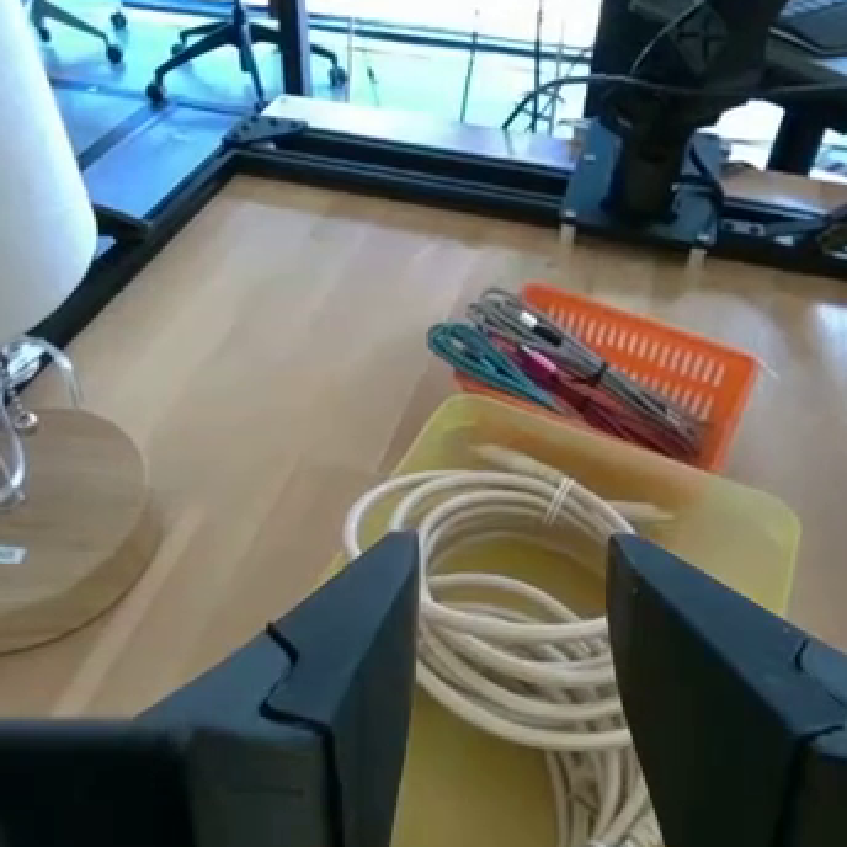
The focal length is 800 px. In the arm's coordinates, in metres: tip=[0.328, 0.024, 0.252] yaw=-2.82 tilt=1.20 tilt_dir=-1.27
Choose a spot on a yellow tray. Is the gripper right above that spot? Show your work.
Yellow tray: pixel (473, 806)
Going straight down, the gripper lands: below the image
Gap right in the image ≈ 0.021 m
Gap up in the image ≈ 0.075 m
Image right, in the arm's axes = (cos(yaw), sin(yaw)) = (cos(-2.82), sin(-2.82)) = (-0.949, -0.316)
Image up, in the arm's axes = (-sin(yaw), cos(yaw)) = (0.316, -0.949)
Move = gap right × image right + gap up × image up = 0.021 × (-0.949, -0.316) + 0.075 × (0.316, -0.949) = (0.004, -0.078) m
New position = tip + move = (0.328, 0.024) + (0.004, -0.078) = (0.332, -0.054) m
Distance to move = √(0.004² + (-0.078)²) = 0.078 m
Lined up (within 0.02 m)? 0.078 ≥ 0.02, so no
